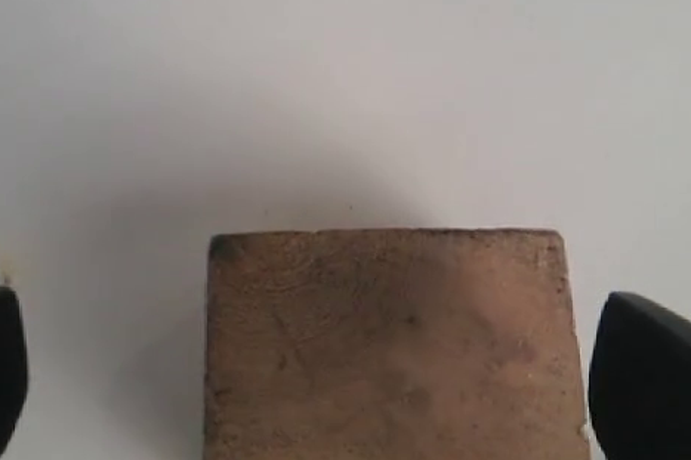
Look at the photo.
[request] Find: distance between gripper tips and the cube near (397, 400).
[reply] 0.036m
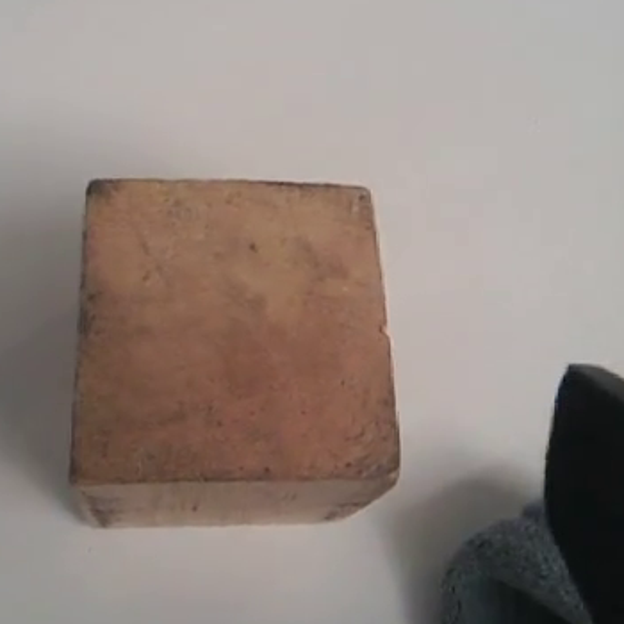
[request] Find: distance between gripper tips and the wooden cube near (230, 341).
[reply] 0.099m
